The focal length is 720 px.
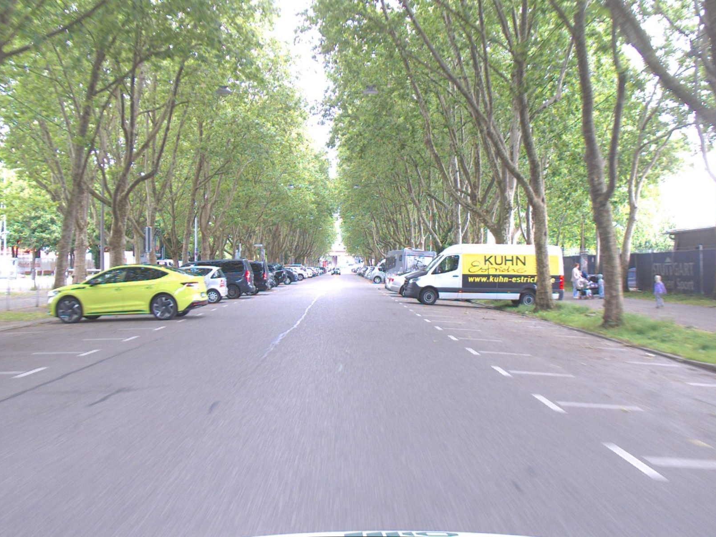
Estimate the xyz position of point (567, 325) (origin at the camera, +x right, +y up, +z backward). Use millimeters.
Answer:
(6359, -1635, -21911)

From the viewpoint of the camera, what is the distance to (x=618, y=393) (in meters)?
9.36

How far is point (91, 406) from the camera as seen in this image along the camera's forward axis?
8.17 metres

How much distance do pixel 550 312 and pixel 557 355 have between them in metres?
12.1

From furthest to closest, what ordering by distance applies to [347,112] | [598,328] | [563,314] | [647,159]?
[347,112], [647,159], [563,314], [598,328]

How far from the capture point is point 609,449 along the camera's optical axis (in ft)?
20.4

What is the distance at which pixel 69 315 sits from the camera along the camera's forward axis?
21189mm

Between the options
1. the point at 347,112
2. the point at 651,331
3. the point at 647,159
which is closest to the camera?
the point at 651,331

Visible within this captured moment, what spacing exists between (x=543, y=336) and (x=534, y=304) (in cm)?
1211

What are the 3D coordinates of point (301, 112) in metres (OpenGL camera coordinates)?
(-4.20, 11.09, -53.86)

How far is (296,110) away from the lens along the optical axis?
177 ft

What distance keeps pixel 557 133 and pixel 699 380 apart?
112 feet

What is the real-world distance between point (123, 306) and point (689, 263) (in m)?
24.9

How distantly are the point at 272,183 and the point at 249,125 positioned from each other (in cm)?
2663

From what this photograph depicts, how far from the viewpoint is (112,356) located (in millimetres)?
12750

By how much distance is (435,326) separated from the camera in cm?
1834

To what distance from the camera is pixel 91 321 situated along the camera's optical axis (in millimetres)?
21126

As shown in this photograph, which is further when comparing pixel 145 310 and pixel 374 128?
pixel 374 128

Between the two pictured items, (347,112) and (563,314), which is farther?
(347,112)

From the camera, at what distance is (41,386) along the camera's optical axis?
9626 millimetres

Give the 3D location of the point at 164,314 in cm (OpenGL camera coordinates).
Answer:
(-564, -128, -2115)

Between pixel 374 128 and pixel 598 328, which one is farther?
pixel 374 128

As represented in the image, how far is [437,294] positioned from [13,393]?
2327 cm
